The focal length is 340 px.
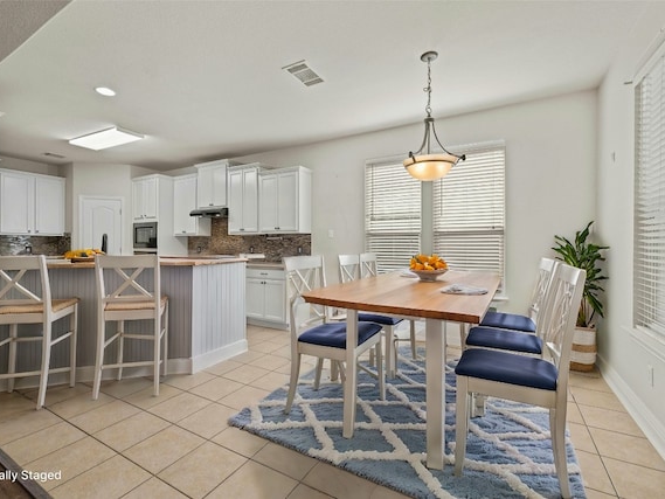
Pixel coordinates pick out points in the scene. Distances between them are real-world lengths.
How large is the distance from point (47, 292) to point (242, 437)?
1.66m

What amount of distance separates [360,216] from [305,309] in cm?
160

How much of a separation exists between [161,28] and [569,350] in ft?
10.0

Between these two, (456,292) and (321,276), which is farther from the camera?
(321,276)

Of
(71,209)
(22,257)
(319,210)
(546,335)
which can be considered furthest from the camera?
(71,209)

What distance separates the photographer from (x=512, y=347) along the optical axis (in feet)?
6.82

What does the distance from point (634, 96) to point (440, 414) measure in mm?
2547

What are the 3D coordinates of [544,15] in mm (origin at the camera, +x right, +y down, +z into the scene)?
(1380, -1526, 2211)

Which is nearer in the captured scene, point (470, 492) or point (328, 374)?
point (470, 492)

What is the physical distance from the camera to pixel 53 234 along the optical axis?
578 centimetres

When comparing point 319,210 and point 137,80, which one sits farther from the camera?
point 319,210

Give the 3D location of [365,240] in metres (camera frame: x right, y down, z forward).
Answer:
(0.44, -0.12, 4.53)

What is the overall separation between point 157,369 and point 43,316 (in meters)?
0.83

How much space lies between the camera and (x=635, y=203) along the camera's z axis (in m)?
2.36

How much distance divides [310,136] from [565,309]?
369 centimetres

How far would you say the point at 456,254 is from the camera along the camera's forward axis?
3954 mm

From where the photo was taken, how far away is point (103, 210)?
5.98 meters

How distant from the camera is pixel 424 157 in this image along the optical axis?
2.53 meters

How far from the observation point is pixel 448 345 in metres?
3.86

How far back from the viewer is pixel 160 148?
5174mm

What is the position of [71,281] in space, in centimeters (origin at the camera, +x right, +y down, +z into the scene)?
(-218, 26, 278)

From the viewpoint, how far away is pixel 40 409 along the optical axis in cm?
227

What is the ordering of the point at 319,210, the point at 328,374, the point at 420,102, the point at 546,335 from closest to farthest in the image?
the point at 546,335
the point at 328,374
the point at 420,102
the point at 319,210
